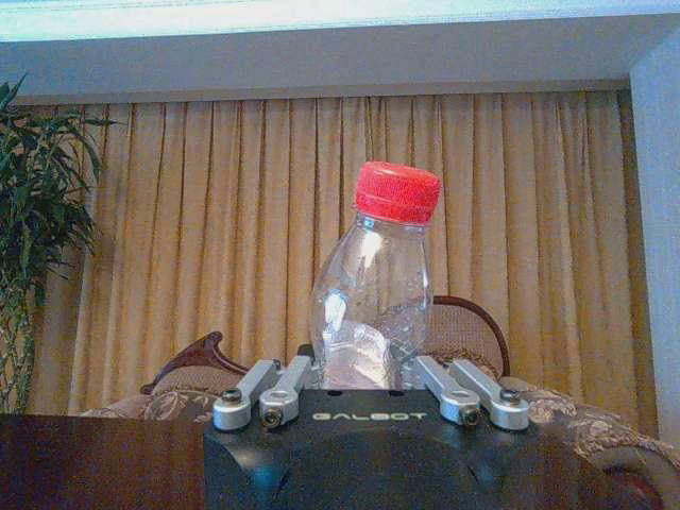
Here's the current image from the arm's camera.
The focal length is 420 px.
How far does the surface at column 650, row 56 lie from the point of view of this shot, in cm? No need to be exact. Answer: 200 centimetres
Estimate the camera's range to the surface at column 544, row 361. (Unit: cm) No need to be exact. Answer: 241 centimetres
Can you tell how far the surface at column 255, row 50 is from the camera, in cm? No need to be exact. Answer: 205 centimetres
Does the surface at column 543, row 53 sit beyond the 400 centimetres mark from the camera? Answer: No
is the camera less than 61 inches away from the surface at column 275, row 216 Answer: No
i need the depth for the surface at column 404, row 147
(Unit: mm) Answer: 2601 millimetres
